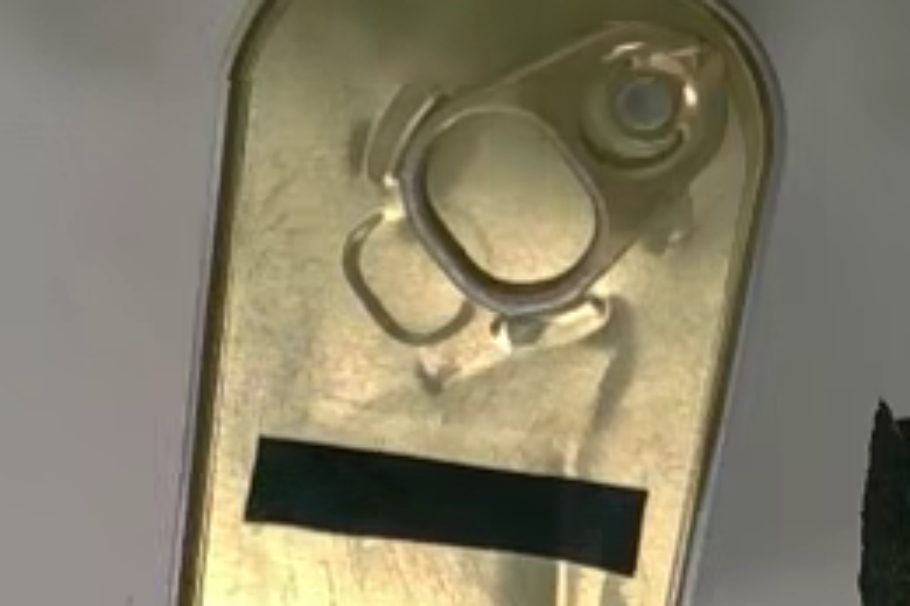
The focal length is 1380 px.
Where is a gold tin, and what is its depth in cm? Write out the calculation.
Location: (561, 401)
Edges: (199, 355), (717, 441)
Span in the image = √((717 − 199)² + (441 − 355)²) = 525 px
Actual span ≈ 5.9 cm
Depth = focal length × actual span / span in the image = 1380 × 5.9 / 525 = 15.5 cm
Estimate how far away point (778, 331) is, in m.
0.20
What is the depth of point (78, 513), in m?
0.20
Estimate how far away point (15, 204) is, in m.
0.20
